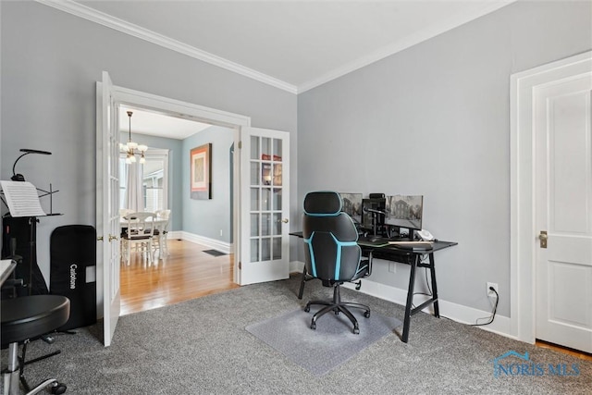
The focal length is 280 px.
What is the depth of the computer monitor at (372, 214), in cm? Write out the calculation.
Edge pixels: (373, 198), (373, 234)
Real size ~ 39.5 cm
Apparent size = 234 - 198 = 36 px
Depth = focal length * real size / apparent size = 280 * 39.5 / 36 = 307.2 cm
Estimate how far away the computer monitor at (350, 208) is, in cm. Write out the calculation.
Edge pixels: (357, 193), (357, 224)
Real size ~ 38.4 cm
Apparent size = 224 - 193 = 31 px
Depth = focal length * real size / apparent size = 280 * 38.4 / 31 = 346.8 cm
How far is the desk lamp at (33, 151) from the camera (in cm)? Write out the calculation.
Edge pixels: (12, 180), (43, 150)
Real size ~ 32.5 cm
Apparent size = sqrt((43 - 12)**2 + (180 - 150)**2) = 43 px
Depth = focal length * real size / apparent size = 280 * 32.5 / 43 = 211.6 cm
